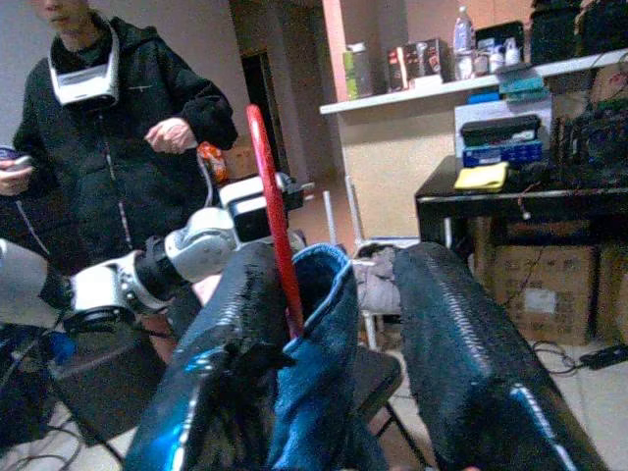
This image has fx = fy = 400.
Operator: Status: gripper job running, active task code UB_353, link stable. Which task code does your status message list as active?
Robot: The active task code is UB_353.
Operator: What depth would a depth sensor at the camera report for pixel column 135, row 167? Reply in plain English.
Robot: I'd estimate 105.8 cm.
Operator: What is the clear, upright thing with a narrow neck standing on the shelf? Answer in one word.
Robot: Bottle
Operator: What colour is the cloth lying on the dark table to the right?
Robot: Yellow
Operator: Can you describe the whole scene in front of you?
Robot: You are in a cluttered indoor room, with your dark gripper fingers around blue denim fabric and a red, curved object beside it. A person in a black jacket stands on the left near a white robot arm. On the right there is a dark table with items on it, cardboard boxes underneath, and a shelf holding bottles and boxes above.
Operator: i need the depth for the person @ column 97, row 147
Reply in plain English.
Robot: Close to 104.4 cm.
